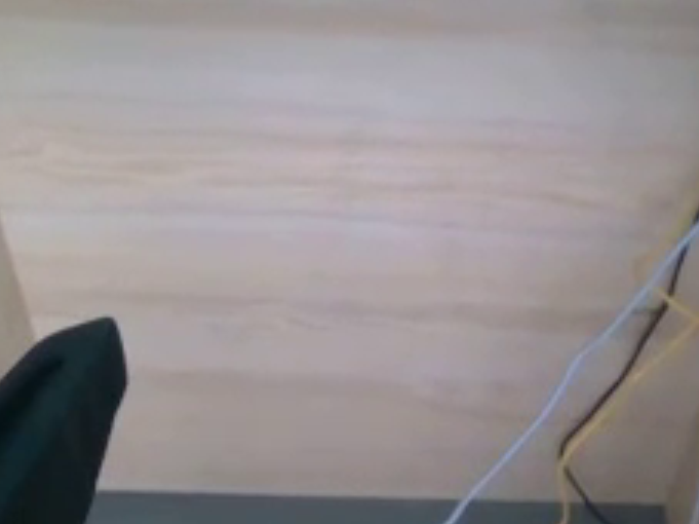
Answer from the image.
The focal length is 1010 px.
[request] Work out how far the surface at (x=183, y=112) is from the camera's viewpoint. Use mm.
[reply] 918 millimetres
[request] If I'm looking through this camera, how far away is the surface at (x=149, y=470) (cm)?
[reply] 121.2 centimetres
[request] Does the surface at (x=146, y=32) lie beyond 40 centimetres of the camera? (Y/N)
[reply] Y
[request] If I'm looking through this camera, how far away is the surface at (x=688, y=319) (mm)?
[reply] 1013 millimetres
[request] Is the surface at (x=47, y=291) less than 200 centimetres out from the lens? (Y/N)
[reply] Y
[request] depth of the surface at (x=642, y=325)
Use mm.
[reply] 1025 millimetres
